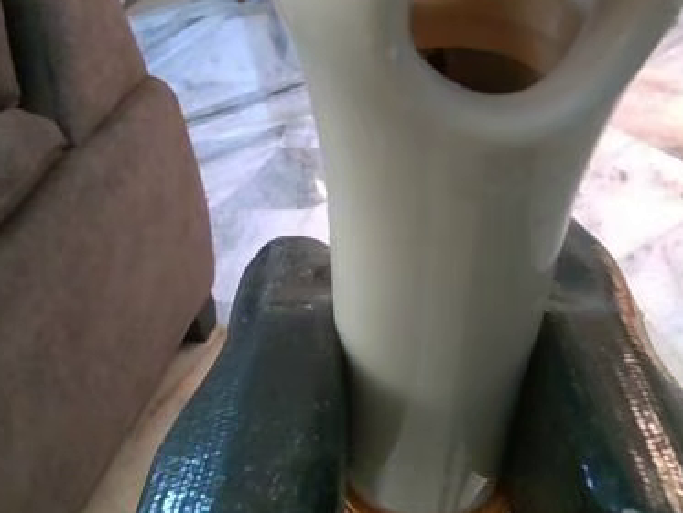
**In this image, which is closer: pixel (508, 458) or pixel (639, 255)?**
Pixel (508, 458)

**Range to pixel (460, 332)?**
67 millimeters

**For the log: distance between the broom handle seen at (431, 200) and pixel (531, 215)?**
9 millimeters

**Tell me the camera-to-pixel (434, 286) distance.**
65 millimeters

